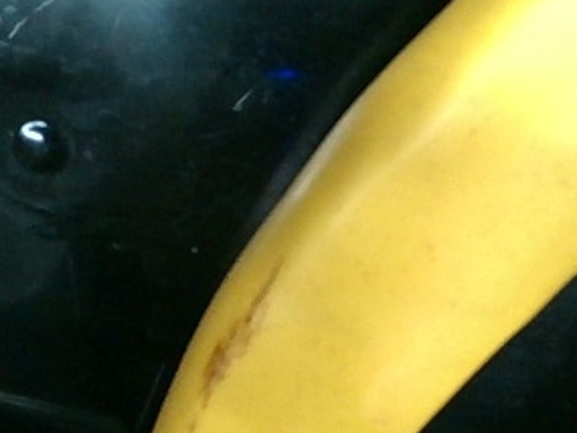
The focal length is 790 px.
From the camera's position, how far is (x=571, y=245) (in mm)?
105

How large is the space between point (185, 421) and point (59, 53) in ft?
0.23

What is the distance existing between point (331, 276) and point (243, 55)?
54 millimetres

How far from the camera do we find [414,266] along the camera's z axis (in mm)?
99

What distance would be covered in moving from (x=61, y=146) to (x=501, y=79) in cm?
8.2

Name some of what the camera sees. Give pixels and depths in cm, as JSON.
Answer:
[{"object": "banana", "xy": [488, 241], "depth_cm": 9.9}]

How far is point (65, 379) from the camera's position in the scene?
0.509 ft

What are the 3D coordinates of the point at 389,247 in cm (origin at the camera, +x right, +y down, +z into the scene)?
(1.3, 0.4, 9.9)

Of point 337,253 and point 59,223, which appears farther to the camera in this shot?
point 59,223

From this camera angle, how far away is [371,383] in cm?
10.3

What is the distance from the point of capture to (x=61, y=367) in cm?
15.4

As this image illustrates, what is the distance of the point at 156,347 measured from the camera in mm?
152

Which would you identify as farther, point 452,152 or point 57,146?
point 57,146

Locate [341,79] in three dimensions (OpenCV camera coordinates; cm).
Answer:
(0.9, -2.4, 13.8)

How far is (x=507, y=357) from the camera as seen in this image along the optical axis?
0.16 m

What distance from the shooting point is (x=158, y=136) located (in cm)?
14.2

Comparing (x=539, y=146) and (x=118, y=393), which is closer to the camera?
(x=539, y=146)

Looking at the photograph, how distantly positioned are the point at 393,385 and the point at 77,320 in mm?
72
